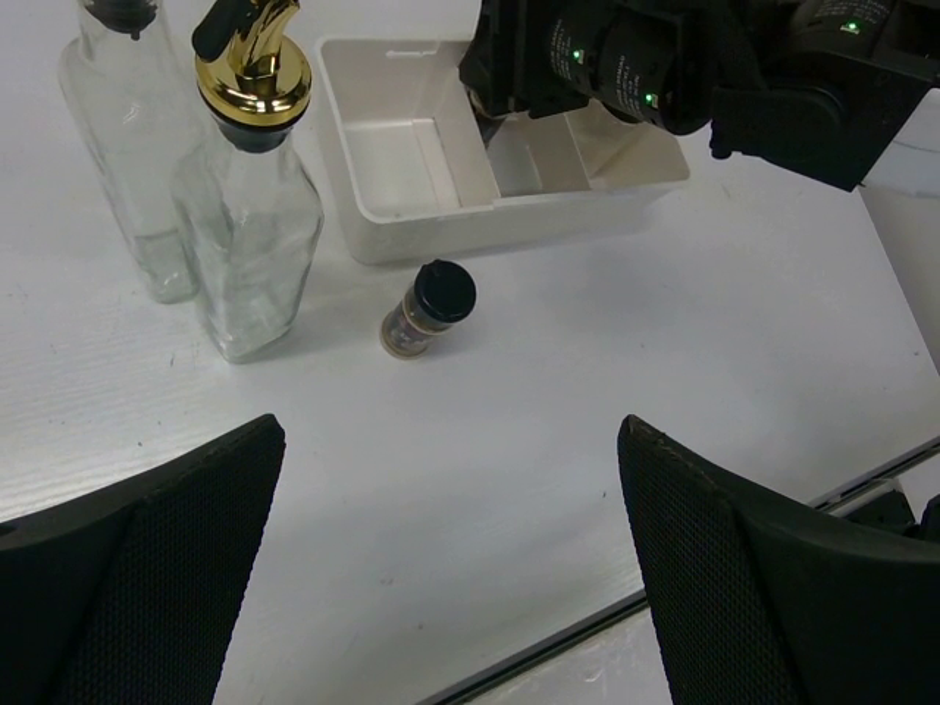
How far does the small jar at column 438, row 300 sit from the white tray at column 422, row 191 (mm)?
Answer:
172
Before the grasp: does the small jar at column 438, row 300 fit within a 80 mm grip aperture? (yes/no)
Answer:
Yes
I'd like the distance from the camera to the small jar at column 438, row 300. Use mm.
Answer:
356
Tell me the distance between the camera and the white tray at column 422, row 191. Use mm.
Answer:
490
